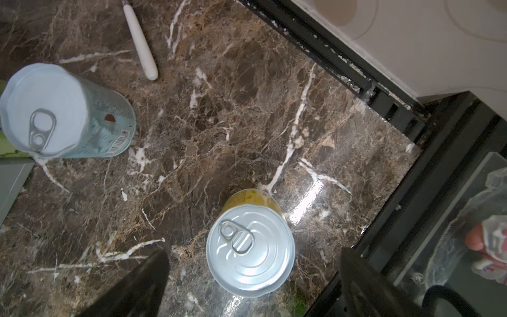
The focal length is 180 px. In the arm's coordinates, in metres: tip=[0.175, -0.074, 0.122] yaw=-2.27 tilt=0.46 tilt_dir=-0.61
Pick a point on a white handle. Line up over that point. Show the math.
White handle: at (146, 60)
Going straight down, the gripper lands at: (254, 220)
Gap right in the image ≈ -0.118 m
Gap up in the image ≈ 0.150 m
Image right, in the arm's axes = (cos(yaw), sin(yaw)) = (cos(-2.27), sin(-2.27)) = (-0.644, -0.765)
Image up, in the arm's axes = (-sin(yaw), cos(yaw)) = (0.765, -0.644)
Move = gap right × image right + gap up × image up = -0.118 × (-0.644, -0.765) + 0.150 × (0.765, -0.644) = (0.191, -0.006) m
Target = tip + move = (0.175, -0.074) + (0.191, -0.006) = (0.366, -0.080) m
Distance to move = √(0.191² + (-0.006)²) = 0.191 m
Lined up to begin with (within 0.02 m)? 0.191 ≥ 0.02, so no
